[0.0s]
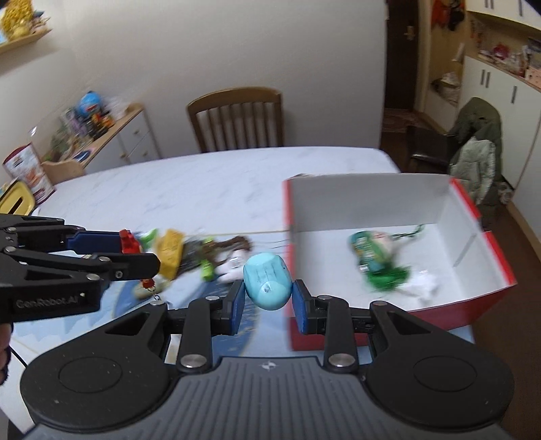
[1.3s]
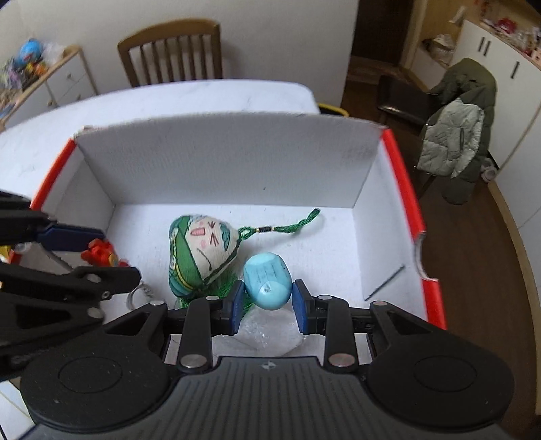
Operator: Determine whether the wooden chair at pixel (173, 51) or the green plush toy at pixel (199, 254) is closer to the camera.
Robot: green plush toy
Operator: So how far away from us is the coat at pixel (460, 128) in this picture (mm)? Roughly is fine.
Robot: 744
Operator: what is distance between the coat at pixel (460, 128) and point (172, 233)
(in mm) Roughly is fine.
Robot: 1087
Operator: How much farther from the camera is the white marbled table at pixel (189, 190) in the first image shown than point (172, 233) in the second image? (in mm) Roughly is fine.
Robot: 346
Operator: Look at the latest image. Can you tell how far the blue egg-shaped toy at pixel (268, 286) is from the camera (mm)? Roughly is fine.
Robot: 139
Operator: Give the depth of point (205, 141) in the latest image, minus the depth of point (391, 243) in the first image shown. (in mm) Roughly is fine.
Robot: -144
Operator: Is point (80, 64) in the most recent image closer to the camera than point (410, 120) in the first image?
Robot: Yes.
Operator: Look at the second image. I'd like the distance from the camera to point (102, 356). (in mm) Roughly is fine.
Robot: 50
